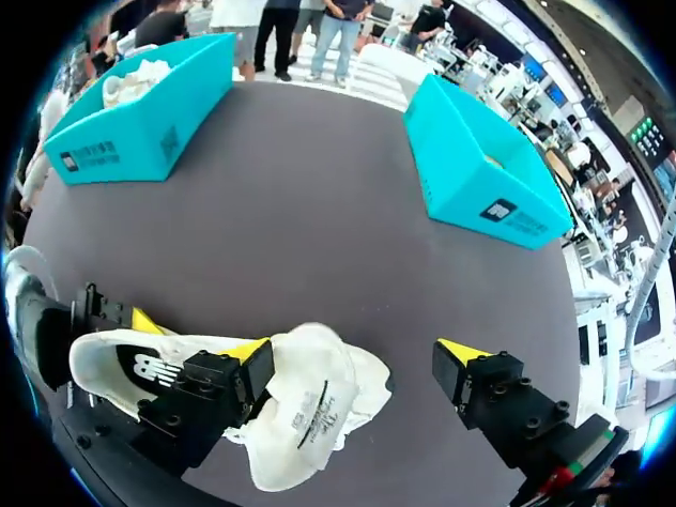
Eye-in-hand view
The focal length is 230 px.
Q1. depth of point (210,259)
A1. 22.8 centimetres

Q2. Of point (319,217) and point (440,226), which sits deeper in the scene?
A2. point (440,226)

Q3. At what distance from the camera does point (470,368) appear?
A3. 6.6 centimetres

Q4. Checking: how far is point (463,103) from my camera right now?
A4. 38.0 centimetres

Q5. point (375,309) further from lens than point (533,298)
Return a boolean.
A5. false

